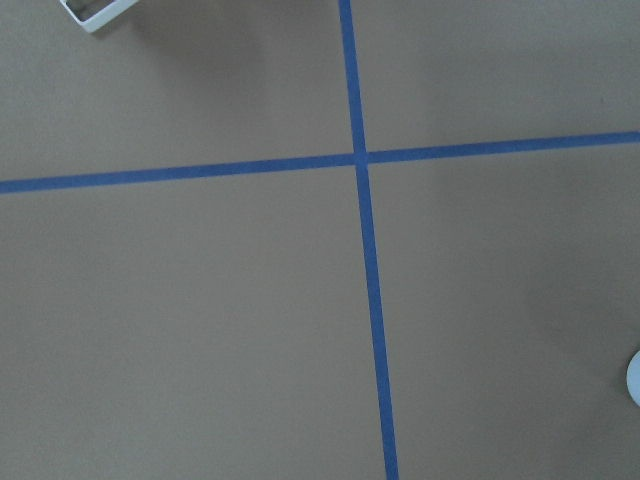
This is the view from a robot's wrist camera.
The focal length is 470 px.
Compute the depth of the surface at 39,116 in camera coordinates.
365 millimeters
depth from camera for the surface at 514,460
370 millimeters
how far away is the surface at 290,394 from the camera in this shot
365 millimeters
